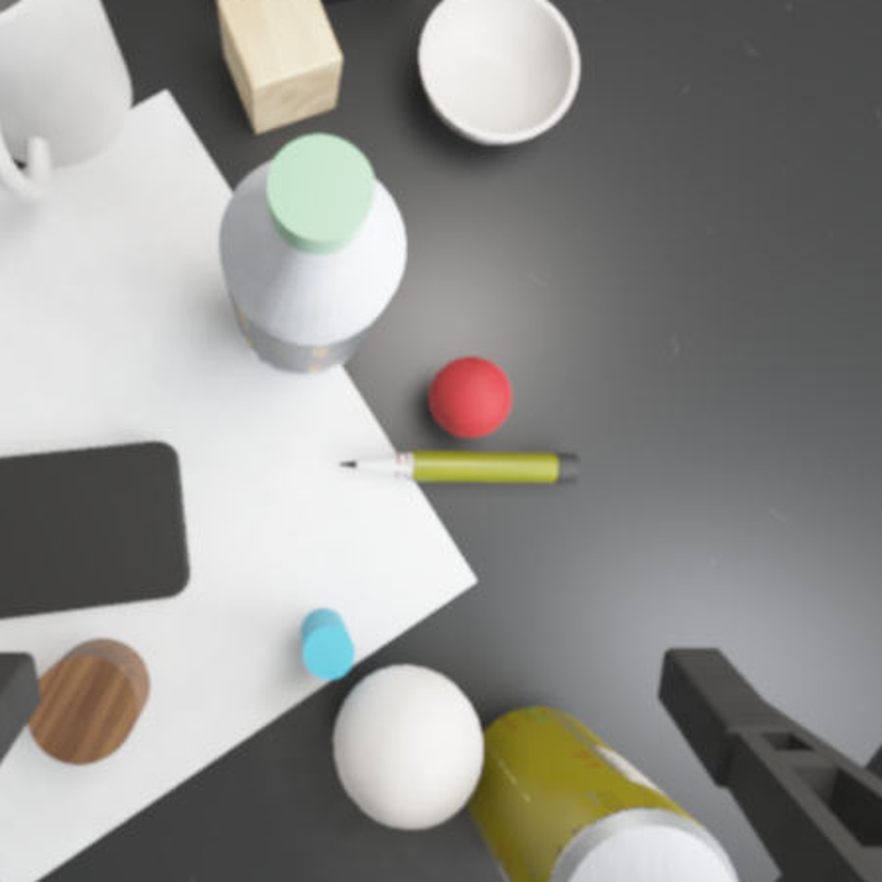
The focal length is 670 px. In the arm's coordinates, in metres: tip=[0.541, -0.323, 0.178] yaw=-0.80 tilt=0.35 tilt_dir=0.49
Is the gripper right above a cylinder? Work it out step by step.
Cylinder: pixel (325, 644)
Going straight down, the gripper lands at: (299, 526)
Error right in the picture ≈ 0.010 m
Error up in the picture ≈ -0.049 m
Picture right, in the arm's axes = (cos(yaw), sin(yaw)) = (cos(-0.80), sin(-0.80)) = (0.697, -0.717)
Picture up, in the arm's axes = (-sin(yaw), cos(yaw)) = (0.717, 0.697)
Move = error right × picture right + error up × picture up = 0.010 × (0.697, -0.717) + (-0.049) × (0.717, 0.697) = (-0.028, -0.041) m
Goal = tip + move = (0.541, -0.323) + (-0.028, -0.041) = (0.513, -0.364) m
Length of the move = √((-0.028)² + (-0.041)²) = 0.050 m
Lined up (within 0.02 m)? 0.050 ≥ 0.02, so no
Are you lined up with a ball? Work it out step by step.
Ball: pixel (408, 747)
Going straight down, the gripper lands at: (299, 526)
Error right in the picture ≈ 0.042 m
Error up in the picture ≈ -0.084 m
Picture right, in the arm's axes = (cos(yaw), sin(yaw)) = (cos(-0.80), sin(-0.80)) = (0.697, -0.717)
Picture up, in the arm's axes = (-sin(yaw), cos(yaw)) = (0.717, 0.697)
Move = error right × picture right + error up × picture up = 0.042 × (0.697, -0.717) + (-0.084) × (0.717, 0.697) = (-0.031, -0.089) m
Goal = tip + move = (0.541, -0.323) + (-0.031, -0.089) = (0.510, -0.412) m
Length of the move = √((-0.031)² + (-0.089)²) = 0.094 m
Lined up (within 0.02 m)? 0.094 ≥ 0.02, so no
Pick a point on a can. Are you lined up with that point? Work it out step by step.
Can: pixel (601, 855)
Going straight down, the gripper lands at: (299, 526)
Error right in the picture ≈ 0.101 m
Error up in the picture ≈ -0.105 m
Picture right, in the arm's axes = (cos(yaw), sin(yaw)) = (cos(-0.80), sin(-0.80)) = (0.697, -0.717)
Picture up, in the arm's axes = (-sin(yaw), cos(yaw)) = (0.717, 0.697)
Move = error right × picture right + error up × picture up = 0.101 × (0.697, -0.717) + (-0.105) × (0.717, 0.697) = (-0.005, -0.146) m
Goal = tip + move = (0.541, -0.323) + (-0.005, -0.146) = (0.536, -0.469) m
Length of the move = √((-0.005)² + (-0.146)²) = 0.146 m
Lined up (within 0.02 m)? 0.146 ≥ 0.02, so no
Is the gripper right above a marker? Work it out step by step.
Marker: pixel (475, 465)
Going straight down, the gripper lands at: (299, 526)
Error right in the picture ≈ 0.087 m
Error up in the picture ≈ 0.030 m
Picture right, in the arm's axes = (cos(yaw), sin(yaw)) = (cos(-0.80), sin(-0.80)) = (0.697, -0.717)
Picture up, in the arm's axes = (-sin(yaw), cos(yaw)) = (0.717, 0.697)
Move = error right × picture right + error up × picture up = 0.087 × (0.697, -0.717) + 0.030 × (0.717, 0.697) = (0.082, -0.041) m
Goal = tip + move = (0.541, -0.323) + (0.082, -0.041) = (0.623, -0.364) m
Length of the move = √(0.082² + (-0.041)²) = 0.092 m
Lined up (within 0.02 m)? 0.092 ≥ 0.02, so no
